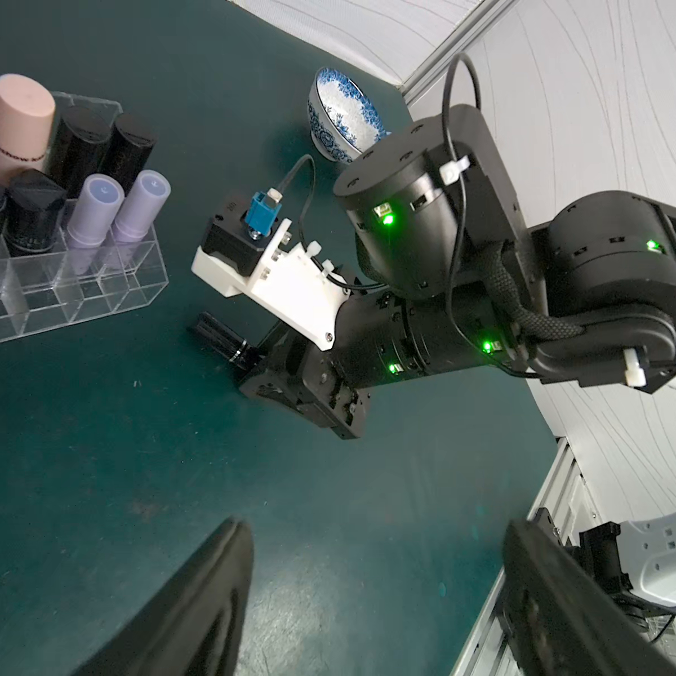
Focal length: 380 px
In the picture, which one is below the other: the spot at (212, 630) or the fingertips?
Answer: the spot at (212, 630)
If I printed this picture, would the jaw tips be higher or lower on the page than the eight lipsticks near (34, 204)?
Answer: lower
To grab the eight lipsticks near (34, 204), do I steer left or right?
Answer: left
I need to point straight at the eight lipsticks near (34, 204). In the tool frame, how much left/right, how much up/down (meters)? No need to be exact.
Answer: 0.15 to the left, 0.06 up
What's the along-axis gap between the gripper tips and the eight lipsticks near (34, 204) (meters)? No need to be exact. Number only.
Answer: 0.11
